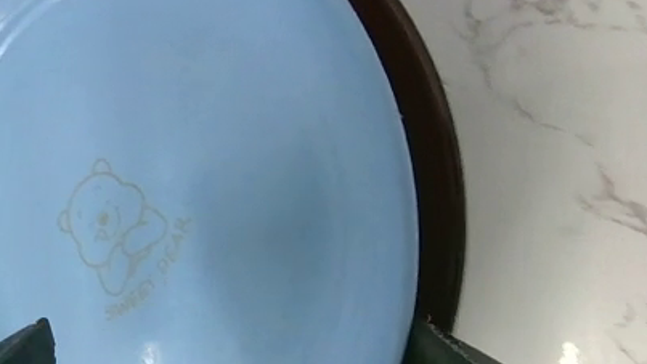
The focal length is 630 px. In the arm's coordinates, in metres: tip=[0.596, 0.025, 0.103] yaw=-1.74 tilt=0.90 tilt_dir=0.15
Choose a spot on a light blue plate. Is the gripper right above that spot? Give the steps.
Light blue plate: pixel (135, 140)
Where the gripper would land: (270, 323)
Offset right in the picture ≈ -0.046 m
Offset up in the picture ≈ 0.055 m
Picture right, in the arm's axes = (cos(yaw), sin(yaw)) = (cos(-1.74), sin(-1.74)) = (-0.168, -0.986)
Picture up, in the arm's axes = (-sin(yaw), cos(yaw)) = (0.986, -0.168)
Move = offset right * picture right + offset up * picture up = -0.046 * (-0.168, -0.986) + 0.055 * (0.986, -0.168) = (0.062, 0.036) m
Target = tip + move = (0.596, 0.025) + (0.062, 0.036) = (0.658, 0.061) m
Distance to move = sqrt(0.062^2 + 0.036^2) = 0.072 m
Lined up (within 0.02 m)? 0.072 >= 0.02, so no
